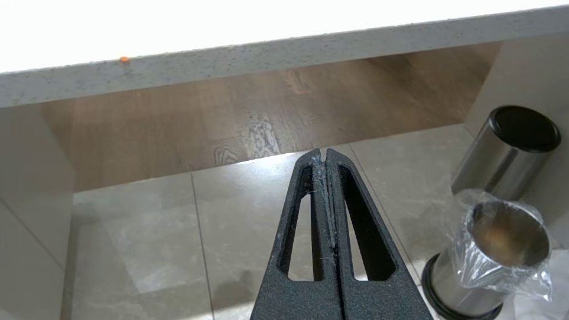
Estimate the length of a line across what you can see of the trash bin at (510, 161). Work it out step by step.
True span ≈ 19.4 cm
Edges: (475, 140), (533, 175)
Apparent span = √((533 − 475)² + (175 − 140)²) = 68 px
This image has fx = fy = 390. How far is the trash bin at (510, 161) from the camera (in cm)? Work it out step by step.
Depth = focal length × true span / apparent span = 390 × 19.4 / 68 = 111.3 cm
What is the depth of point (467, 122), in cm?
160.1
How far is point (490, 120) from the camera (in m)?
1.168
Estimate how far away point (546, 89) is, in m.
1.190
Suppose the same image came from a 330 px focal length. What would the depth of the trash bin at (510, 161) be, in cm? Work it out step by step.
Depth = focal length × true span / apparent span = 330 × 19.4 / 68 = 94.1 cm
